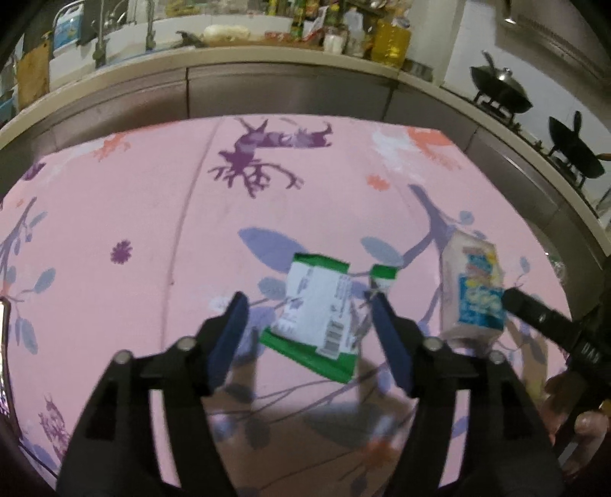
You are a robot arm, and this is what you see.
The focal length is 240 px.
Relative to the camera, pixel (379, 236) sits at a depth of 23 centimetres.
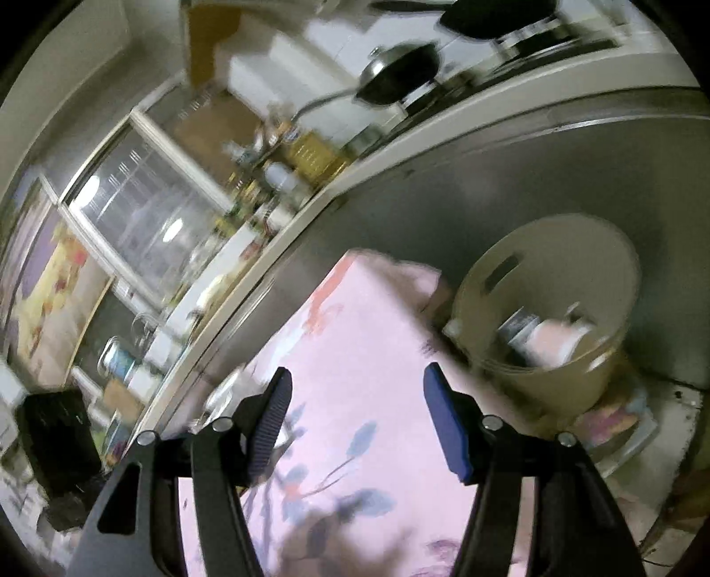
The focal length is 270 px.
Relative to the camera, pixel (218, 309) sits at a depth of 80 centimetres.
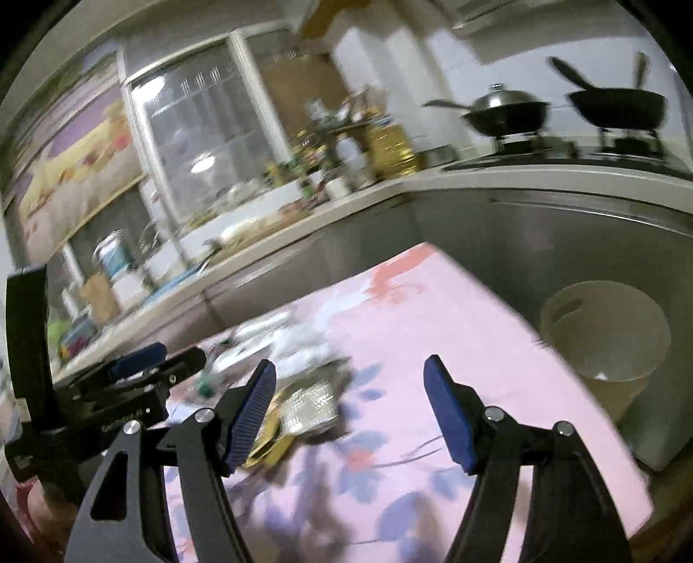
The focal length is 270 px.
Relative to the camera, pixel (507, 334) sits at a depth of 25 centimetres.
